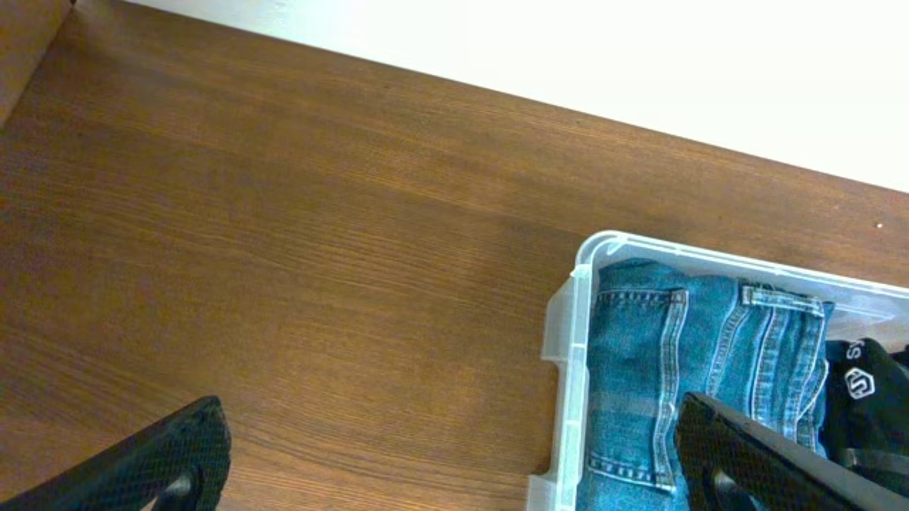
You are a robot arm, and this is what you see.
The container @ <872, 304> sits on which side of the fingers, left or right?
right
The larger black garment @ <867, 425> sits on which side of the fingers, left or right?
right
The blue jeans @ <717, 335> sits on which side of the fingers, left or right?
right
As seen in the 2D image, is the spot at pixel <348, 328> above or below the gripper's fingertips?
Above.
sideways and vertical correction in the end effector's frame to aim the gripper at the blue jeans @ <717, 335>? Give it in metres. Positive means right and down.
(0.197, 0.132)
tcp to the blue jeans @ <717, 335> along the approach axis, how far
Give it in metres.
0.212
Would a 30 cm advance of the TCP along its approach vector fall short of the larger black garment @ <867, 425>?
No.
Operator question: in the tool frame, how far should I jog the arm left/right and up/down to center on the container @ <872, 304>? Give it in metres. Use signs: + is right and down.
(0.333, 0.122)
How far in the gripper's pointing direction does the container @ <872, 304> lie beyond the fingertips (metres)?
0.241
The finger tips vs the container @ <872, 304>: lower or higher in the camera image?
Lower.
